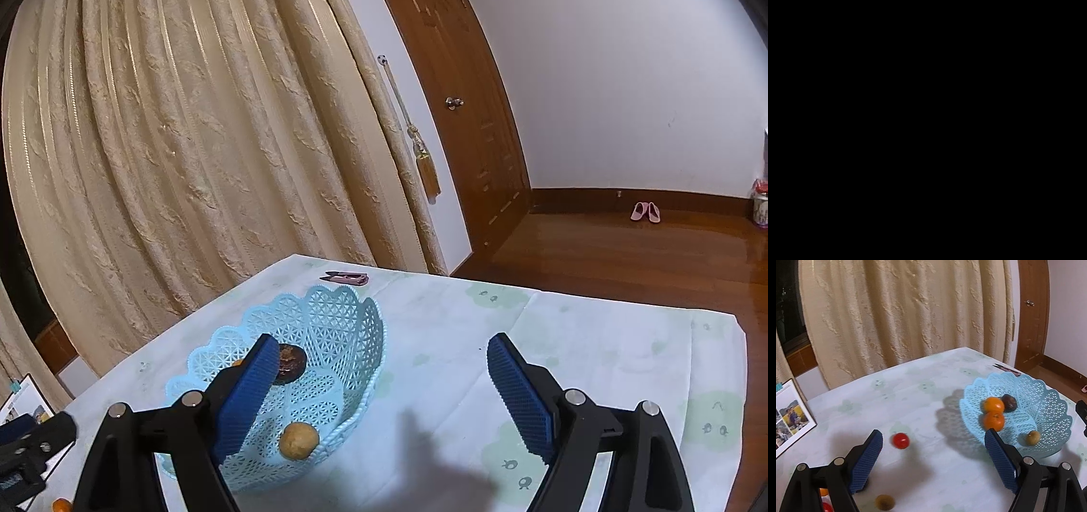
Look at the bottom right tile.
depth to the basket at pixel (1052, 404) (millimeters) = 222
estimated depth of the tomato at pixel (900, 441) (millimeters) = 229
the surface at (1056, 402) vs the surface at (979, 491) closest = surface at (979, 491)
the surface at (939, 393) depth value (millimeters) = 360
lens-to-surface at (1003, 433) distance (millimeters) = 233
